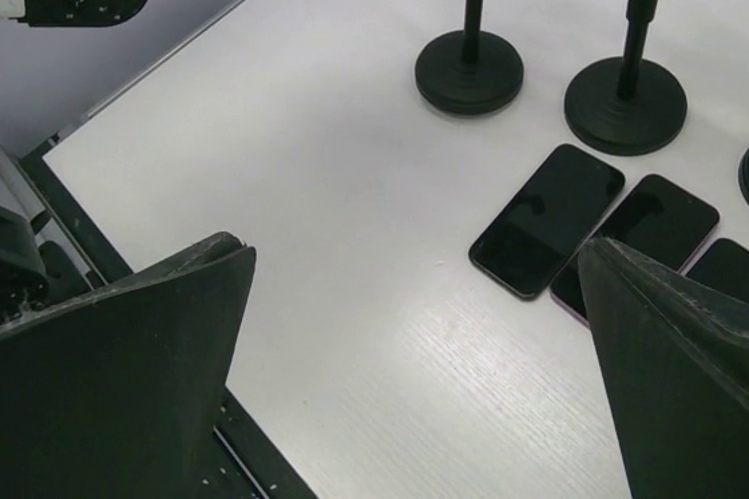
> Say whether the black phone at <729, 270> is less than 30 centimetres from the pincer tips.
No.
